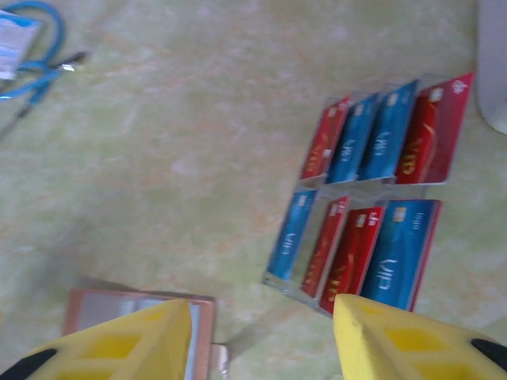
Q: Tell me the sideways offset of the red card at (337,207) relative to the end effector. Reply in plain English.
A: Maybe 67 millimetres to the right.
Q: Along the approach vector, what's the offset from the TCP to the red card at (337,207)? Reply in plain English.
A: Looks like 163 millimetres.
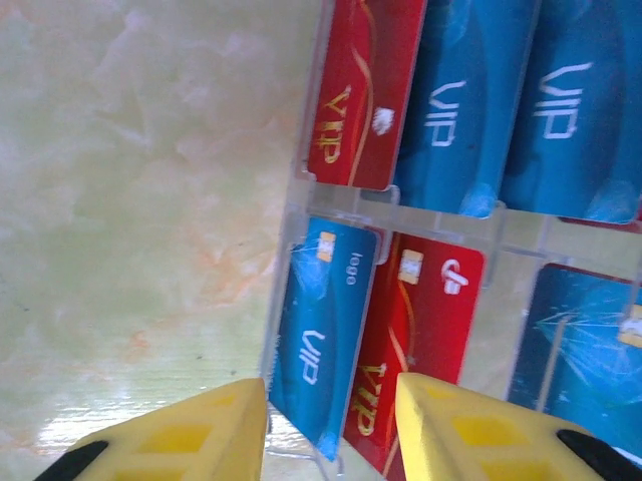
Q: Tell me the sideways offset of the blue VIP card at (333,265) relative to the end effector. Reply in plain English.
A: Maybe 2 millimetres to the right.
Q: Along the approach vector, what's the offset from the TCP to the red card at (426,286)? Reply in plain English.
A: Looks like 39 millimetres.
